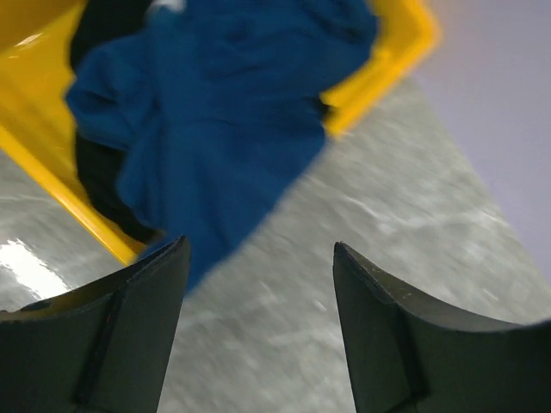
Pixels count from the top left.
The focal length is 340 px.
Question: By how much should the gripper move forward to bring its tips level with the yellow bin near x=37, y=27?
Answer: Looks like 20.0 centimetres.

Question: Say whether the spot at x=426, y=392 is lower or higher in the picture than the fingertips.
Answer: In the picture, the spot at x=426, y=392 appears lower than the fingertips.

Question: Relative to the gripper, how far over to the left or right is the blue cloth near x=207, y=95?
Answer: Estimate: 4.6 centimetres left.

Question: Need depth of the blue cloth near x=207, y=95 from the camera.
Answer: I'd estimate 25.4 centimetres.

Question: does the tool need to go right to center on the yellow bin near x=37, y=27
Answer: No.

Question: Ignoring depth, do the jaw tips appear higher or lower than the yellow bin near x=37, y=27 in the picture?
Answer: In the picture, the jaw tips appear lower than the yellow bin near x=37, y=27.

